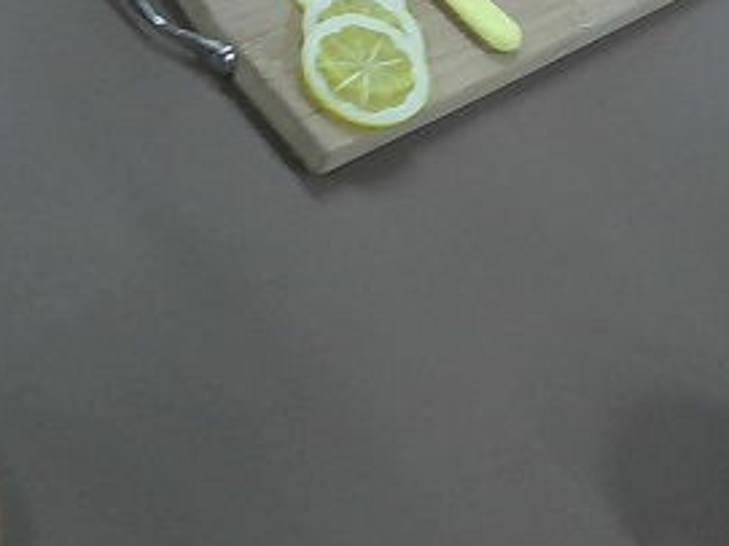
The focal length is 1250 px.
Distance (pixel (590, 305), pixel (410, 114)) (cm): 11.3
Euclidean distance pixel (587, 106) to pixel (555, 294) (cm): 12.4
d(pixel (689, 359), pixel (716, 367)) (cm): 1.3
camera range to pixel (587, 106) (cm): 61.4
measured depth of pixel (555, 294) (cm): 53.7
